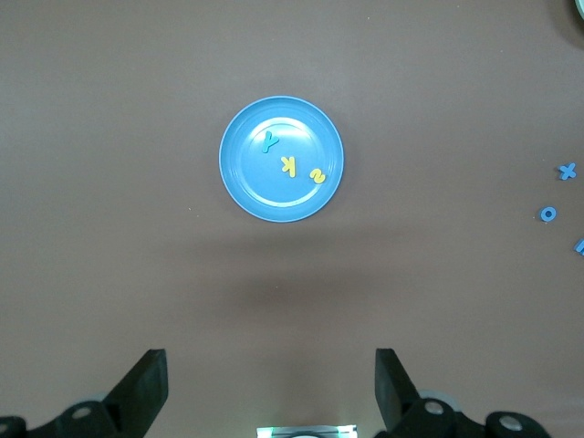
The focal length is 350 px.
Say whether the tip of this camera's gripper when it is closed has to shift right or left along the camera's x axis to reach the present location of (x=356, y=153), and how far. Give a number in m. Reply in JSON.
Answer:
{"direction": "right", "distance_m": 0.111}

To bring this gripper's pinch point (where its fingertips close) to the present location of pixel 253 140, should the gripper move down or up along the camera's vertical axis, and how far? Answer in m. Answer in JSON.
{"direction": "up", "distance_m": 0.196}

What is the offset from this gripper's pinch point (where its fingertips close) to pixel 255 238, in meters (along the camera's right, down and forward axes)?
(-0.056, -0.036, 0.442)

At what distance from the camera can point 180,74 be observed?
559mm

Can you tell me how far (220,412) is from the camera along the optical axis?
669 millimetres

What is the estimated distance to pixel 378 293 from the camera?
62.3 centimetres

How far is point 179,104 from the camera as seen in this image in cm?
56.7

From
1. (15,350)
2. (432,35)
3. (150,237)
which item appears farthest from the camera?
(15,350)

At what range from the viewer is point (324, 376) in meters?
0.65

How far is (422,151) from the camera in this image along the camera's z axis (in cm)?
57.8

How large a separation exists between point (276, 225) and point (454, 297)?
0.34m

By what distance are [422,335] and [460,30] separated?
20.12 inches

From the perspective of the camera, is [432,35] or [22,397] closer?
[432,35]

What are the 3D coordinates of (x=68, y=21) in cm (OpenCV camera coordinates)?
(-35.2, -31.4, 54.6)

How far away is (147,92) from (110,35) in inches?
3.96

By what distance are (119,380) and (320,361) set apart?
380mm

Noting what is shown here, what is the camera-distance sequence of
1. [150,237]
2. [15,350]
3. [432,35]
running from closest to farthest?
[432,35] → [150,237] → [15,350]

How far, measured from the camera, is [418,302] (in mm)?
625

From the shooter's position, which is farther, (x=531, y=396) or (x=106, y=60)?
(x=531, y=396)

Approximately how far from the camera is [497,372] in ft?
2.13

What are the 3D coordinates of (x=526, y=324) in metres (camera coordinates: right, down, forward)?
(0.417, 0.183, 0.632)

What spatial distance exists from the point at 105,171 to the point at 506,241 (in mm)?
692

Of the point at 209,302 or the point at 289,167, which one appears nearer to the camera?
the point at 289,167

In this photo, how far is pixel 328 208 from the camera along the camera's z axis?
596mm

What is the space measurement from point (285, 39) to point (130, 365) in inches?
24.87

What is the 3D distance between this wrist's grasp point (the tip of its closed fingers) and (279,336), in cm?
49.6

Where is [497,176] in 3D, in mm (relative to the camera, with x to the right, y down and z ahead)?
(338, -77, 584)
